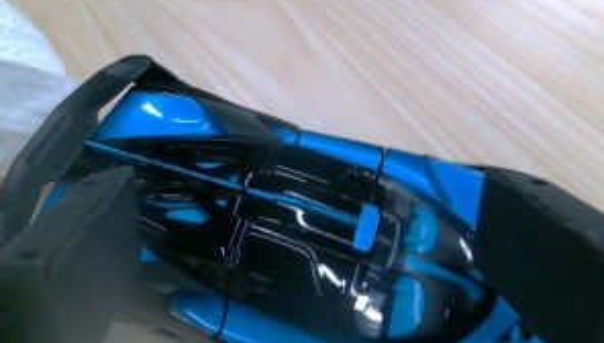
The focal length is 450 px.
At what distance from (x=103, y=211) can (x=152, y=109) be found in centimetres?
5.7

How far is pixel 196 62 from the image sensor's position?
172 mm

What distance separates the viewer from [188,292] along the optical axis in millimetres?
101

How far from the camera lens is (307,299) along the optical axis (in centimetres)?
9.9

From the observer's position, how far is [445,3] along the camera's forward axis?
0.639 ft

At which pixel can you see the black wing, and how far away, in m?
(56, 137), 0.097 m

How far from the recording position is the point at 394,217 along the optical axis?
0.11 metres

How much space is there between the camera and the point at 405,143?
0.15 m

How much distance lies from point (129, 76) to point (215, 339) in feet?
0.25

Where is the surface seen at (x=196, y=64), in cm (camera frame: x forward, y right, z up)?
(17.1, -4.2, 4.2)

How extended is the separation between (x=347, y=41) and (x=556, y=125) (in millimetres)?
81

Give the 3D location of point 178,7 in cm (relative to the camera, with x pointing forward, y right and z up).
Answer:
(19.1, -5.5, 7.3)

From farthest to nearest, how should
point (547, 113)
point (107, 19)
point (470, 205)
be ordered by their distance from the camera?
point (107, 19) → point (547, 113) → point (470, 205)

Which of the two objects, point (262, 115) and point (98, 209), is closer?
point (98, 209)

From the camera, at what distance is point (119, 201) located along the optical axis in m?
0.07

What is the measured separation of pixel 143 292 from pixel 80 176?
30mm

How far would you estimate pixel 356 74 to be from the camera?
6.69 inches

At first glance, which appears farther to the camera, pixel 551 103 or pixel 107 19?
pixel 107 19
